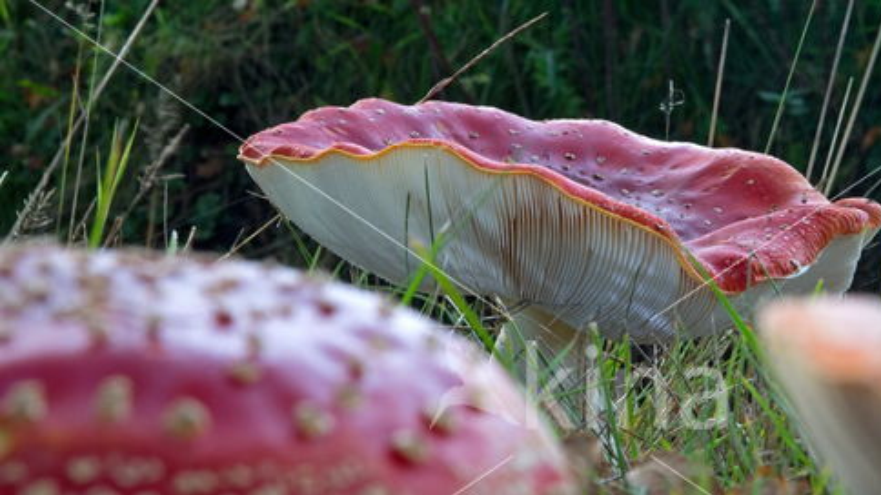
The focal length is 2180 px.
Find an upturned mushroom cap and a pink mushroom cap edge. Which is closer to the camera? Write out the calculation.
Upturned mushroom cap: at (563, 213), depth: about 47.0 cm
Pink mushroom cap edge: at (605, 175), depth: about 53.0 cm
Depths: 47.0 < 53.0
Closer to the camera: upturned mushroom cap
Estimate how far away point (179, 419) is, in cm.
27.7
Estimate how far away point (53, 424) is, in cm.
27.6
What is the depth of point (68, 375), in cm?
27.9
